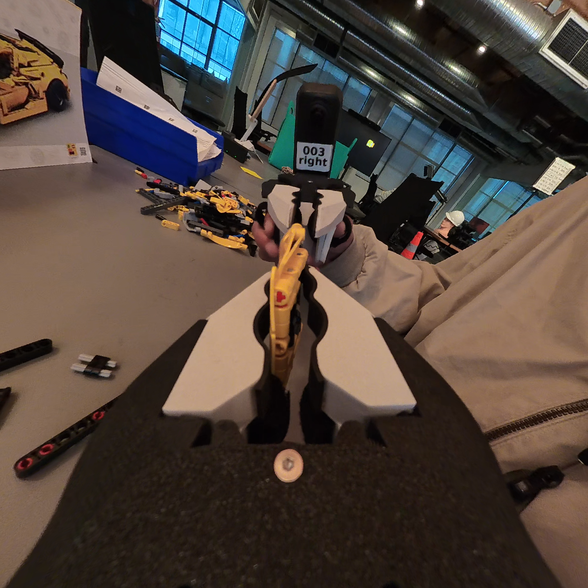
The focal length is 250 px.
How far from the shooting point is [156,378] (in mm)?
72

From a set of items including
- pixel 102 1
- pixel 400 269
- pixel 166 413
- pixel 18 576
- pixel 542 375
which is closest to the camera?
pixel 18 576

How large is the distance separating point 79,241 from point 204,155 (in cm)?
42.2

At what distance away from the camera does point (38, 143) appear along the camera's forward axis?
1.090 ft

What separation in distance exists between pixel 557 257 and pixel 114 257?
1.498 feet

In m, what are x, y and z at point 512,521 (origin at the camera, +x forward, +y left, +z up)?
(0.046, -0.041, -0.042)

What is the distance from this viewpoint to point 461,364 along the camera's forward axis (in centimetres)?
26.5

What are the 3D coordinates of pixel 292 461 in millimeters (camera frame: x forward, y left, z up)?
(52, 0, -35)

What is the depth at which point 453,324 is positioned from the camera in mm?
290

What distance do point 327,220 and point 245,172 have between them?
0.862 metres

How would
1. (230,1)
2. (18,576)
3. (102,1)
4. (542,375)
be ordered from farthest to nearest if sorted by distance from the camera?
(230,1) → (102,1) → (542,375) → (18,576)

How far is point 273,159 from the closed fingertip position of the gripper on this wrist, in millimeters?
1441

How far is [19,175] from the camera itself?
12.12 inches

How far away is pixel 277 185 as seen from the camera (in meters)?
0.245

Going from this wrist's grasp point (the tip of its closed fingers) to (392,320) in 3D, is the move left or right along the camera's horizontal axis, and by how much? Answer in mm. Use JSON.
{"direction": "right", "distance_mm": 154}

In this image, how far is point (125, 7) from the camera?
1.052 metres

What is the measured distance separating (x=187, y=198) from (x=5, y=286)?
282 mm

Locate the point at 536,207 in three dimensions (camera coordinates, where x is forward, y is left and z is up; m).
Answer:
(0.312, -0.307, 0.109)

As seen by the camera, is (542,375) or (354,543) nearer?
(354,543)

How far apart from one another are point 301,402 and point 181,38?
288.09 inches

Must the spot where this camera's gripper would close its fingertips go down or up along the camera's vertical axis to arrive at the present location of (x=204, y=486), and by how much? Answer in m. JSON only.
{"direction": "down", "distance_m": 0.051}

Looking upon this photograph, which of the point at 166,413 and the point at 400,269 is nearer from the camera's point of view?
the point at 166,413

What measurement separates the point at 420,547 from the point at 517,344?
27.6 centimetres

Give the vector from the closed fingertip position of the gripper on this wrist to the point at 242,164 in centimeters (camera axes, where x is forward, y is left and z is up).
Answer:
(85.7, 21.2, 51.4)

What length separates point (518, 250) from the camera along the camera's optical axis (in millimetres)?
290

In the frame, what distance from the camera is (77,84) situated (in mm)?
362

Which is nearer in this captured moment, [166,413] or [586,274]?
[166,413]
